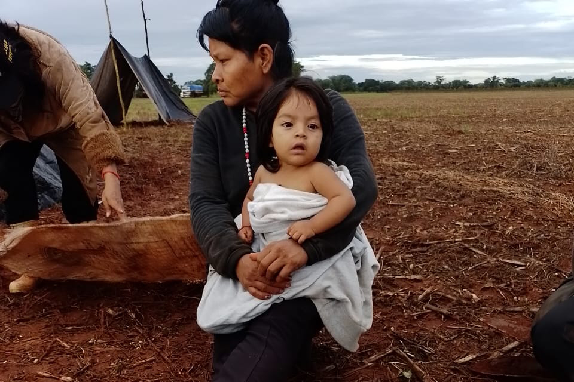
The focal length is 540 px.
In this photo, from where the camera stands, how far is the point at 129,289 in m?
2.62

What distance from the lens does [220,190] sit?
1936mm

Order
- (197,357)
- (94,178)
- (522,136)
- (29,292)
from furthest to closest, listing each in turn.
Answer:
(522,136) → (94,178) → (29,292) → (197,357)

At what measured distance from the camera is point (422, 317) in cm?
236

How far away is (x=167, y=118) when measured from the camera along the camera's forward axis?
11.3 meters

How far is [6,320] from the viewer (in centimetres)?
241

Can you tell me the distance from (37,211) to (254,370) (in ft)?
6.40

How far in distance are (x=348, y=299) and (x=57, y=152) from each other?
2020 mm

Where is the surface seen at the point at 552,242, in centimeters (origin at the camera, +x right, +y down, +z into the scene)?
(157, 31, 319)

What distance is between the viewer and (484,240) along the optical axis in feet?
10.7

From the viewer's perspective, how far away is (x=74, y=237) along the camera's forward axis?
247 centimetres

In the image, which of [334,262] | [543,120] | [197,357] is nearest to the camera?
[334,262]

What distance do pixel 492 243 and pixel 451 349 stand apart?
1.32m

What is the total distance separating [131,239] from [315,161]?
3.64ft

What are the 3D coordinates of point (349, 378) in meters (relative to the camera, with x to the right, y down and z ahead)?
(0.22, 0.66, 1.89)

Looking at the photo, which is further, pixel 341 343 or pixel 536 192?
pixel 536 192

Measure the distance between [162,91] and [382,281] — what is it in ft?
33.3

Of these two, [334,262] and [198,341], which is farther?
[198,341]

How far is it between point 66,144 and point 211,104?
129cm

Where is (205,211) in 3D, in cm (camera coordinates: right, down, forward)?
(-28, 7, 183)

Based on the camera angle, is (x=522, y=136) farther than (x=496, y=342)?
Yes

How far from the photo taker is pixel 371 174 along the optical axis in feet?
5.93

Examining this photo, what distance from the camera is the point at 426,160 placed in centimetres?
609
